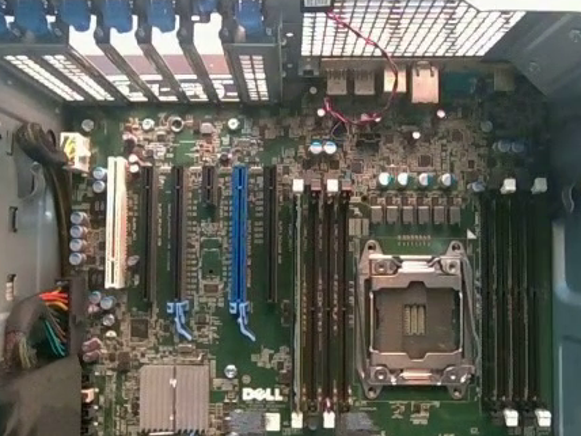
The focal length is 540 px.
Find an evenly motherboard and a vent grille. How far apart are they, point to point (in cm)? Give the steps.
Evenly motherboard: pixel (310, 269), depth ≈ 35.5 cm
Vent grille: pixel (411, 25), depth ≈ 28.0 cm
Offset in the image plane ≈ 14.4 cm
Depth offset = 35.5 - 28.0 = 7.5 cm
Distance = √(offset in the image plane² + depth offset²) = √(14.4² + 7.5²) = 16.2 cm
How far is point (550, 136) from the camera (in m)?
0.355
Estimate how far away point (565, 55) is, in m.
0.269
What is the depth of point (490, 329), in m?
0.350
